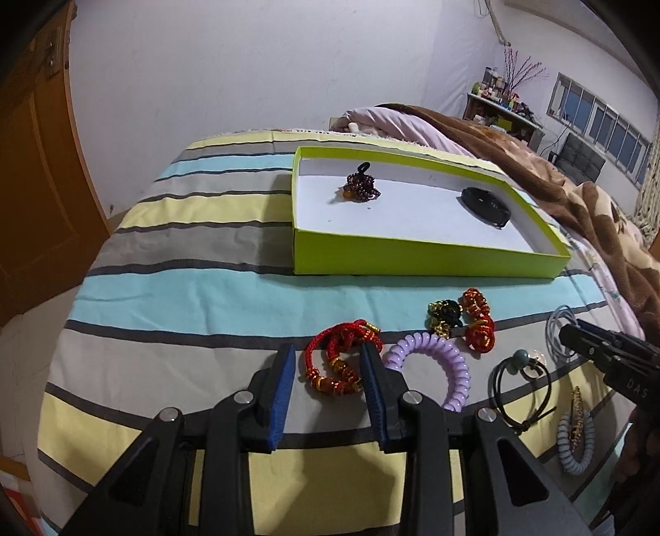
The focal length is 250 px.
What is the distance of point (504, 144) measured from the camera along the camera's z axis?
2.282 feet

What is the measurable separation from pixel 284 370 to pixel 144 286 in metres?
0.12

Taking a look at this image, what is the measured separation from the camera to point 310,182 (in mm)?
241

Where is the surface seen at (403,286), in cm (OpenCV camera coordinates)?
(5.1, 0.2, 16.3)

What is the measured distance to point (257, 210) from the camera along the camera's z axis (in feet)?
0.67

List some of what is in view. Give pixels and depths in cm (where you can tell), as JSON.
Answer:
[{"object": "lilac spiral hair tie", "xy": [433, 366]}, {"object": "teal bead", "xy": [521, 358], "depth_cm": 12.4}, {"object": "patterned clip", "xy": [575, 438]}, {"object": "striped bedspread", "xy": [185, 288], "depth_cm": 14.3}]

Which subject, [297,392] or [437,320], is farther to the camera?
[437,320]

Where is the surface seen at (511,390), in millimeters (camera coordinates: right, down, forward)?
(117, 67, 118)

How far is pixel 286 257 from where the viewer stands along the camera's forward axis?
6.70 inches

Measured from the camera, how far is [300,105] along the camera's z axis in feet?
3.49

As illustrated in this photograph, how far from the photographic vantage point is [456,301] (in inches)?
6.28

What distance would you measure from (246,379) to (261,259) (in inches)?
3.19

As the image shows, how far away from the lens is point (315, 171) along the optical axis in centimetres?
25.1

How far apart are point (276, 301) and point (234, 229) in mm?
77

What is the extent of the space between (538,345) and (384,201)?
18.9 centimetres

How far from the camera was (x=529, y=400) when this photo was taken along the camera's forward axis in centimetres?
11.2

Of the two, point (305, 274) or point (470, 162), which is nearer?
point (305, 274)
